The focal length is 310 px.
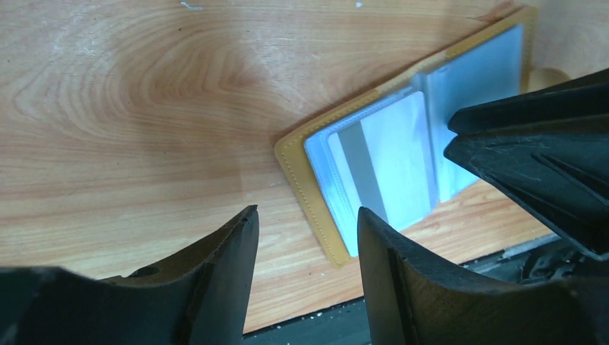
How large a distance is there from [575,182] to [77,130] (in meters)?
0.201

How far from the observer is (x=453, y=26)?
0.156m

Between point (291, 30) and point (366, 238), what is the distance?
8.9cm

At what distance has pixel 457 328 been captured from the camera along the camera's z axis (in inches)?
2.07

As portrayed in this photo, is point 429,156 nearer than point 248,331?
Yes

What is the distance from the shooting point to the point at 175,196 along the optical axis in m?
0.143

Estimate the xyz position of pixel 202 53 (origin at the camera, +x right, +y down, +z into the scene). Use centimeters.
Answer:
(-4.1, -4.7, 11.9)

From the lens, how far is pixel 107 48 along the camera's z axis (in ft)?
0.349

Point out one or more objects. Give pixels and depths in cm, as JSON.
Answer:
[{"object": "striped card", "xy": [380, 165], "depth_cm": 17.2}]

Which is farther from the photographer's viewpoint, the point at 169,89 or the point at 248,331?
the point at 248,331

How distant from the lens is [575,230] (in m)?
0.140

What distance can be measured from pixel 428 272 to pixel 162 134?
112 mm

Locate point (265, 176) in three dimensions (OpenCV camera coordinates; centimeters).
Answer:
(-2.3, 0.0, 15.7)

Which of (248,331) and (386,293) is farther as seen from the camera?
(248,331)

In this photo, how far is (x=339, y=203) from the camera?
0.584 ft

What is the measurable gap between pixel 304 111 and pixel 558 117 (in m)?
0.116

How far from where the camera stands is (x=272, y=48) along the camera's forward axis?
0.128 meters

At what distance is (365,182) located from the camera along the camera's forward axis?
0.175 m
